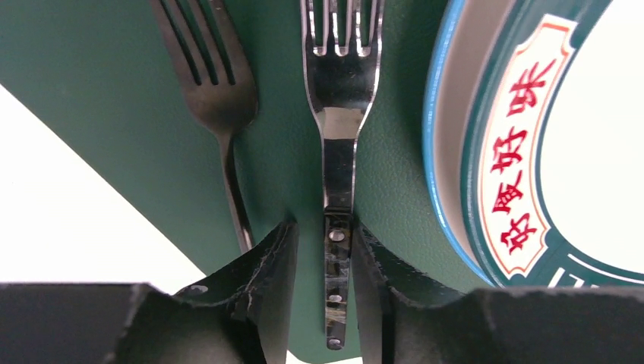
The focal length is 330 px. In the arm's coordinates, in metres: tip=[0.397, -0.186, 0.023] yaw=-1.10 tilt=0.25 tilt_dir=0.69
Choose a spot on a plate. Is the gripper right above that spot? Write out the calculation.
Plate: at (535, 151)
Where the gripper would land: (323, 226)
Error right in the picture ≈ 0.067 m
Error up in the picture ≈ 0.052 m
Picture right, in the arm's axes = (cos(yaw), sin(yaw)) = (cos(-1.10), sin(-1.10)) = (0.454, -0.891)
Picture up, in the arm's axes = (-sin(yaw), cos(yaw)) = (0.891, 0.454)
Move = error right × picture right + error up × picture up = 0.067 × (0.454, -0.891) + 0.052 × (0.891, 0.454) = (0.077, -0.036) m
New position = tip + move = (0.397, -0.186) + (0.077, -0.036) = (0.474, -0.222) m
Distance to move = √(0.077² + (-0.036)²) = 0.085 m
Lined up (within 0.02 m)? 0.085 ≥ 0.02, so no
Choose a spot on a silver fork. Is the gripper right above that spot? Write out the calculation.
Silver fork: at (341, 64)
Where the gripper would land: (323, 226)
Error right in the picture ≈ 0.005 m
Error up in the picture ≈ 0.072 m
Picture right, in the arm's axes = (cos(yaw), sin(yaw)) = (cos(-1.10), sin(-1.10)) = (0.454, -0.891)
Picture up, in the arm's axes = (-sin(yaw), cos(yaw)) = (0.891, 0.454)
Move = error right × picture right + error up × picture up = 0.005 × (0.454, -0.891) + 0.072 × (0.891, 0.454) = (0.066, 0.028) m
New position = tip + move = (0.397, -0.186) + (0.066, 0.028) = (0.463, -0.158) m
Distance to move = √(0.066² + 0.028²) = 0.072 m
Lined up (within 0.02 m)? 0.072 ≥ 0.02, so no
